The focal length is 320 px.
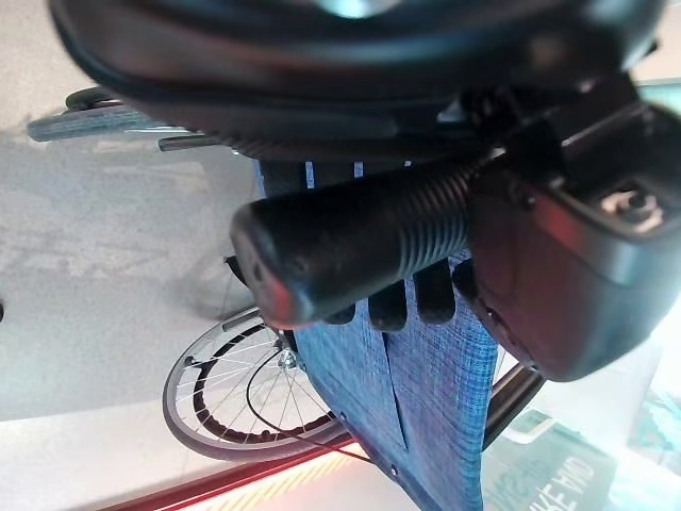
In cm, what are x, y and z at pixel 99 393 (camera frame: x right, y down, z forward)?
(-56.0, 27.3, 69.3)

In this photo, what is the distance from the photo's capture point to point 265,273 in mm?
65

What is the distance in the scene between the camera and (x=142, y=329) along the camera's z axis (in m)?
0.715

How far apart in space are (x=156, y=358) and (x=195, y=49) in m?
0.871

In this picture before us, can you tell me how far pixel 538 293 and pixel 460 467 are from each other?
211 millimetres

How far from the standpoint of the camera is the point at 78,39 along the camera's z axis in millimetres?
41

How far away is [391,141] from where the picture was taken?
0.067 m

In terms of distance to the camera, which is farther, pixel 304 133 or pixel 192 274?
pixel 192 274

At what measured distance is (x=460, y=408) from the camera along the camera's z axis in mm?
200

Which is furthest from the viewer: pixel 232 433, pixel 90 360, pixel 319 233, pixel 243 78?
pixel 90 360

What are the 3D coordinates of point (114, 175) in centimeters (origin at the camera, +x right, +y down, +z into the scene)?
(-46.1, -17.5, 60.8)

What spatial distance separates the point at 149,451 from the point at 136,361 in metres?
0.264

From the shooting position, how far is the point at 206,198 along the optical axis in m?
0.723

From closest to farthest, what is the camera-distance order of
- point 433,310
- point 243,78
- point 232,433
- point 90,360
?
point 243,78
point 433,310
point 232,433
point 90,360

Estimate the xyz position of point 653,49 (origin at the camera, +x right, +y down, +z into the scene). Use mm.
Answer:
(57, -42, 61)

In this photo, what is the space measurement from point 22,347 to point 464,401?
0.798 meters

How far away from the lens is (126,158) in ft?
2.005

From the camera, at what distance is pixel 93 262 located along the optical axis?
62.4cm

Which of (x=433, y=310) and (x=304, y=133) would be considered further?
(x=433, y=310)

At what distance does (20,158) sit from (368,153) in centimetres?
73.4

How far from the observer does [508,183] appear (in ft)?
0.201

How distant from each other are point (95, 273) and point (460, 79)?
0.792m
